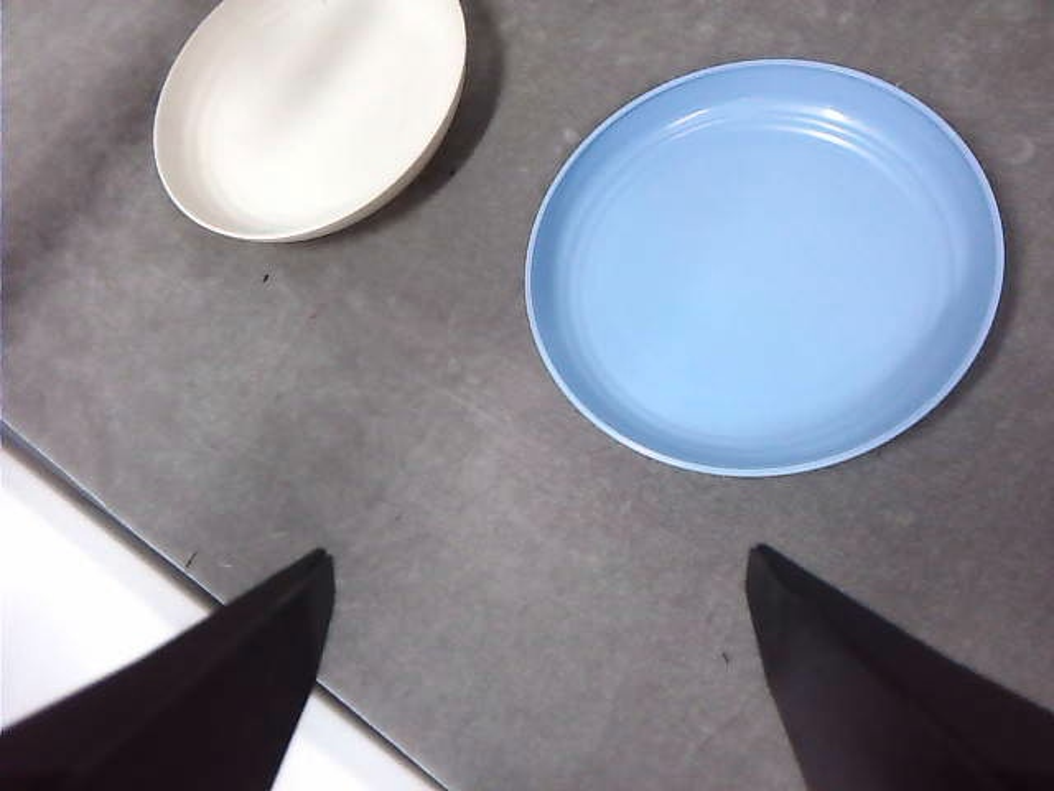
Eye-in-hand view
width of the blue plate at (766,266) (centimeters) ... 20.1
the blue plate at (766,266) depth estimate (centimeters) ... 34.4
